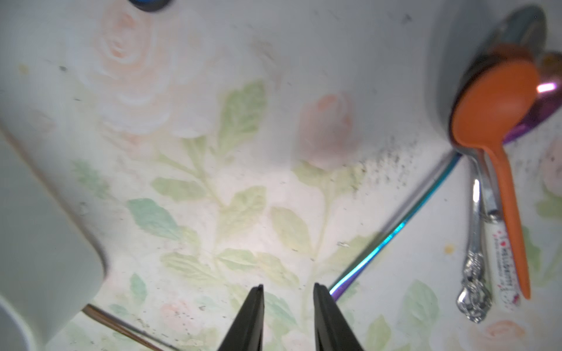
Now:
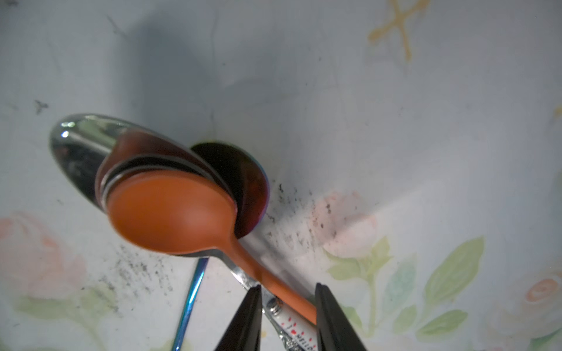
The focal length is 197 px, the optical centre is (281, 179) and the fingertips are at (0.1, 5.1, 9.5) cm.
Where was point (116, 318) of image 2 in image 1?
[350, 199]
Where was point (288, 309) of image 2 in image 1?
[504, 222]
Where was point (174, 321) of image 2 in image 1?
[388, 215]
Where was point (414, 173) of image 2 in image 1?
out of view
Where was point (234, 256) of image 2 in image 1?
[494, 160]
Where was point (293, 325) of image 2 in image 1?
[506, 237]
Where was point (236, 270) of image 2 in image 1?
[479, 175]
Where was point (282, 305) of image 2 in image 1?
[502, 216]
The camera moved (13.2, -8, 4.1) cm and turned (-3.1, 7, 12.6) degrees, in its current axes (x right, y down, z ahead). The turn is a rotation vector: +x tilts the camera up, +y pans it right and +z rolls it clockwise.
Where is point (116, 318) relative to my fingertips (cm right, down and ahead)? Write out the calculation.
Same point in image 1: (350, 199)
Lens distortion: small
With the camera's turn undone = (350, 199) rotated by (3.1, -7, -12.6) degrees = (325, 175)
Disparity in x = 325 - 116 = 209 px
Pixels from centre = 325 - 281 = 44 px
Depth = (focal length · move right - pixels from centre · move ahead) / disparity = (197 · 13.2 - 44 · 4.1) / 209 = (2600.4 - 180.4) / 209 = 2420 / 209 = 11.6 cm
Right of the camera ≈ -9.8 cm
Down from the camera ≈ 7.7 cm
Offset = (right, down, depth) - fingertips = (-9.8, 7.7, 11.6) - (0.1, 5.1, 9.5) = (-9.9, 2.6, 2.1) cm
Between the fingers? no
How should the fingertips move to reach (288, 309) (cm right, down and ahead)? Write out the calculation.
Same point in image 1: (504, 222)
Lens distortion: small
With the camera's turn undone = (504, 222) rotated by (3.1, -7, -12.6) degrees = (457, 166)
Disparity in x = 457 - 288 = 169 px
Pixels from centre = 457 - 281 = 176 px
Depth = (focal length · move right - pixels from centre · move ahead) / disparity = (197 · 13.2 - 176 · 4.1) / 169 = (2600.4 - 721.6) / 169 = 1878.8 / 169 = 11.1 cm
Right of the camera ≈ 0.4 cm
Down from the camera ≈ 6.8 cm
Offset = (right, down, depth) - fingertips = (0.4, 6.8, 11.1) - (0.1, 5.1, 9.5) = (0.3, 1.7, 1.6) cm
Between the fingers? no
